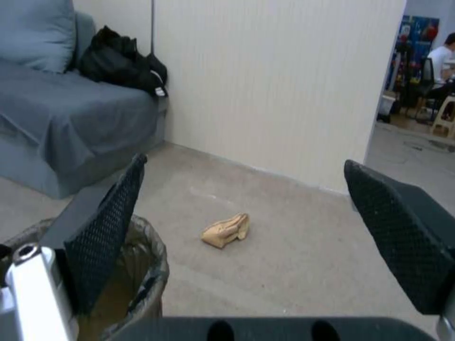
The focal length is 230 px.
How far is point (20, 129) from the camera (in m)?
0.827
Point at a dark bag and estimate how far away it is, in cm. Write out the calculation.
Pixel: (113, 60)
Endpoints: (87, 48), (165, 82)
Span in the image = √((165 - 87)² + (82 - 48)²) = 85 px
Real span ≈ 48.7 cm
Distance = focal length · real span / span in the image = 230 · 48.7 / 85 = 131.8 cm
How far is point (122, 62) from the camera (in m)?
1.275
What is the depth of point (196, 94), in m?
1.456
